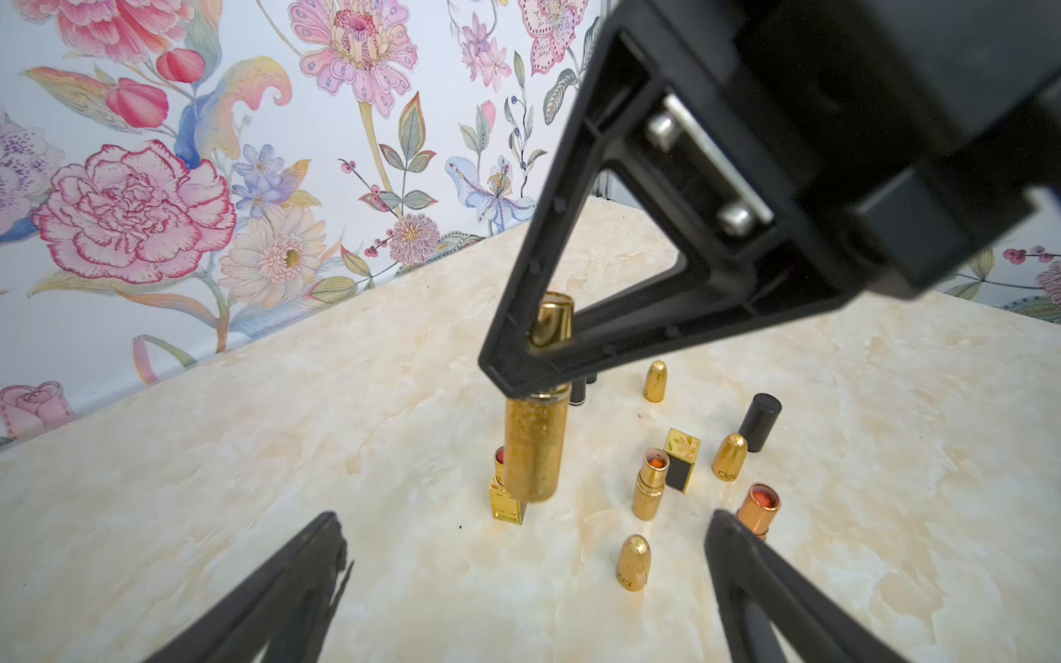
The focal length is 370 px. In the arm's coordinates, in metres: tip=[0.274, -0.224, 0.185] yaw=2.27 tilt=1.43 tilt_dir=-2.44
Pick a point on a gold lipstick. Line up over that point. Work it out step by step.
Gold lipstick: pixel (650, 487)
Going straight down, the gripper lands: below the image
Error right in the image ~ 0.079 m
Error up in the image ~ 0.100 m
Image right, in the arm's axes = (cos(yaw), sin(yaw)) = (cos(2.27), sin(2.27)) = (-0.644, 0.765)
Image up, in the arm's axes = (-sin(yaw), cos(yaw)) = (-0.765, -0.644)
Move = error right * image right + error up * image up = 0.079 * (-0.644, 0.765) + 0.100 * (-0.765, -0.644) = (-0.127, -0.004) m
Target = tip + move = (0.274, -0.224) + (-0.127, -0.004) = (0.147, -0.228) m
Length of the move = sqrt((-0.127)**2 + (-0.004)**2) = 0.127 m
Lined up before the move (within 0.02 m)? 0.127 >= 0.02, so no
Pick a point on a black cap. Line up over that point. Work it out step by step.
Black cap: pixel (764, 408)
Going straight down, the gripper lands: below the image
Error right in the image ~ 0.183 m
Error up in the image ~ 0.155 m
Image right, in the arm's axes = (cos(yaw), sin(yaw)) = (cos(2.27), sin(2.27)) = (-0.644, 0.765)
Image up, in the arm's axes = (-sin(yaw), cos(yaw)) = (-0.765, -0.644)
Move = error right * image right + error up * image up = 0.183 * (-0.644, 0.765) + 0.155 * (-0.765, -0.644) = (-0.236, 0.040) m
Target = tip + move = (0.274, -0.224) + (-0.236, 0.040) = (0.038, -0.184) m
Length of the move = sqrt((-0.236)**2 + 0.040**2) = 0.239 m
Lined up before the move (within 0.02 m)? 0.239 >= 0.02, so no
